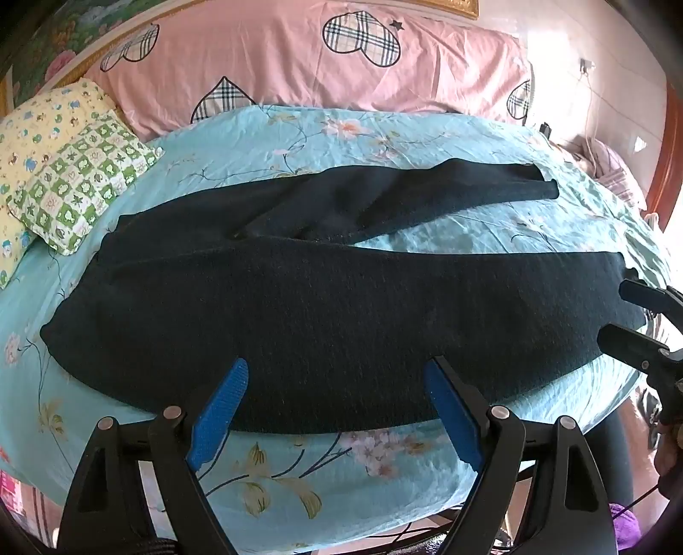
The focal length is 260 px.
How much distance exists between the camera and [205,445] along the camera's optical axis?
2.53 inches

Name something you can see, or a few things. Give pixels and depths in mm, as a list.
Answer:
- light-blue floral sheet (384, 141): 445 mm

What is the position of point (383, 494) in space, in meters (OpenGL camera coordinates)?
(0.026, -0.115, -0.111)

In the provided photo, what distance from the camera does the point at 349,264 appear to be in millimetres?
210

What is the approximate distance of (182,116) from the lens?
474mm

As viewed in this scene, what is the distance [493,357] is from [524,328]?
4.0cm

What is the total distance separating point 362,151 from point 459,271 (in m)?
0.322

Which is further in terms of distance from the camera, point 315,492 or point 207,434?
point 315,492

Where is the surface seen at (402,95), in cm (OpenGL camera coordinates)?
(17.5, 50.2, -54.2)

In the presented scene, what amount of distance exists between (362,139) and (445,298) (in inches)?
15.96

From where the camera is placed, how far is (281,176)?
0.356 meters

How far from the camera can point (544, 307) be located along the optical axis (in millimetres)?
163

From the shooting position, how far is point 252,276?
0.204 m

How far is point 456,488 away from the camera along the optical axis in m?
0.105

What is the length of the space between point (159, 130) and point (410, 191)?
644mm

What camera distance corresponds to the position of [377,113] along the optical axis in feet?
1.783

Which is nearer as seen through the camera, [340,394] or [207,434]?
[207,434]

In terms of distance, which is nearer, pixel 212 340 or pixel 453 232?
pixel 212 340
